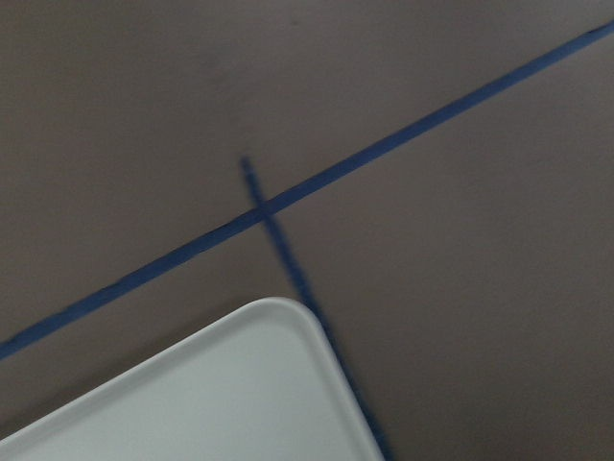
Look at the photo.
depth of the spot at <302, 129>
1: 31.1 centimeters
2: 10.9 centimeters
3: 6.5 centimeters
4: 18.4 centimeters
1
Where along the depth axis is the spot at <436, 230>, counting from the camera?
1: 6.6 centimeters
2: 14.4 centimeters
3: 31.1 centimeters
3
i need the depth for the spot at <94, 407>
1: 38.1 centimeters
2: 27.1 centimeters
2
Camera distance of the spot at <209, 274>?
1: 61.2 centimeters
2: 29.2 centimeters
2
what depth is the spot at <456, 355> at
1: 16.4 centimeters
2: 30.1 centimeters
2
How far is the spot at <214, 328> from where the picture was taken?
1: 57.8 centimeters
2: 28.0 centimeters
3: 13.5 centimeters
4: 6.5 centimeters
2
